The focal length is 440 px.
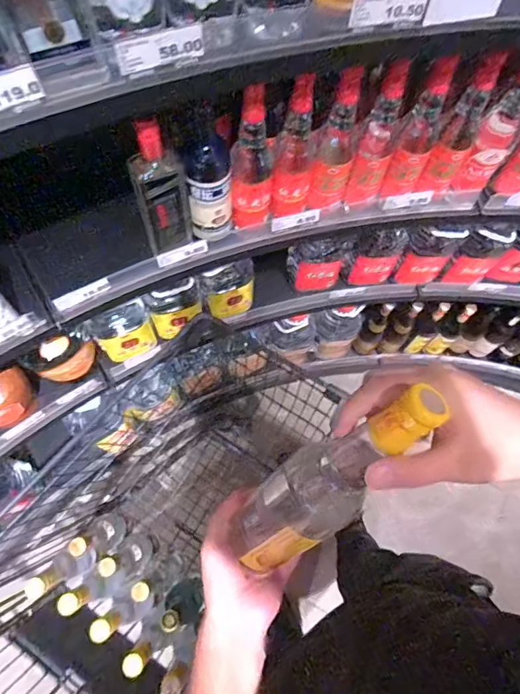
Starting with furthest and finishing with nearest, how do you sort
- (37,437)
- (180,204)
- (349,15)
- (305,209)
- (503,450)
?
(37,437) → (305,209) → (180,204) → (349,15) → (503,450)

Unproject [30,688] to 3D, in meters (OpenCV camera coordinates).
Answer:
(-0.332, 0.494, 0.633)

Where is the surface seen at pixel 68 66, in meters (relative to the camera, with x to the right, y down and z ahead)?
(-0.187, -0.274, 0.428)

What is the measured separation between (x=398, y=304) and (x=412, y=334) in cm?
16.2

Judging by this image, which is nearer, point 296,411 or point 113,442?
point 296,411

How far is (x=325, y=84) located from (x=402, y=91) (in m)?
0.11

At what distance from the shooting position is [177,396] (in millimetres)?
1154

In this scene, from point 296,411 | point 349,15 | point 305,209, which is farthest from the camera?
point 296,411

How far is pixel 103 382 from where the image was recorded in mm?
1014

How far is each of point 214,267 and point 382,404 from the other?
2.038ft

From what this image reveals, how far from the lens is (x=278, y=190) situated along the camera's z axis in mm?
722

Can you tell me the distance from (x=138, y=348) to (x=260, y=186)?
47.5 cm

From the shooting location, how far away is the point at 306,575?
4.177 ft

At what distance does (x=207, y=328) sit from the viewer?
1.09 meters

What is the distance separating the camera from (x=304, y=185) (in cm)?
73.1

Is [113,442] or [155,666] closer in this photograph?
[155,666]

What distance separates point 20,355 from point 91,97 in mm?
545

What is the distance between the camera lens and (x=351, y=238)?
3.251 ft

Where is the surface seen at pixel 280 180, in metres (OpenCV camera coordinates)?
(0.033, -0.270, 0.709)

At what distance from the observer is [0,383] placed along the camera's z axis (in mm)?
847

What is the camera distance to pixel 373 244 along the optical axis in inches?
39.65

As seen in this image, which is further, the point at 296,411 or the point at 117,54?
the point at 296,411

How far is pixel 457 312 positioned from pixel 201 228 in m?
0.80
